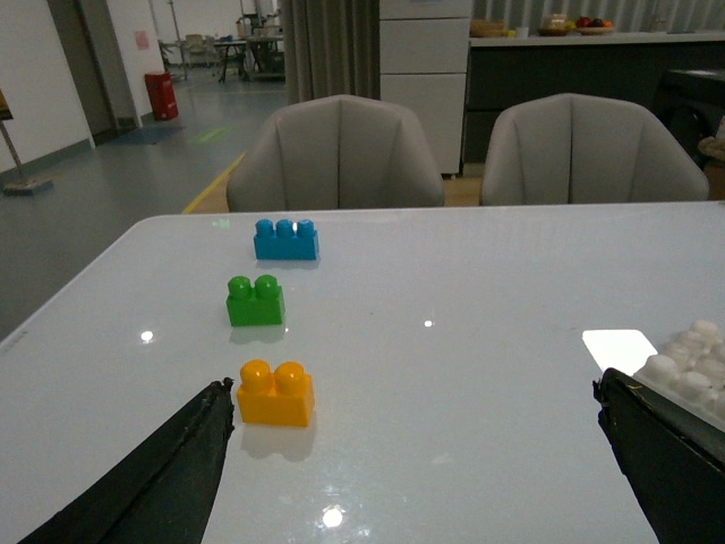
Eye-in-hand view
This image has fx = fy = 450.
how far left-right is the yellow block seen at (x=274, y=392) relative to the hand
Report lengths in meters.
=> left: 0.086
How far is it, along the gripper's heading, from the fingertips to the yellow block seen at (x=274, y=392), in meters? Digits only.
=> 0.217
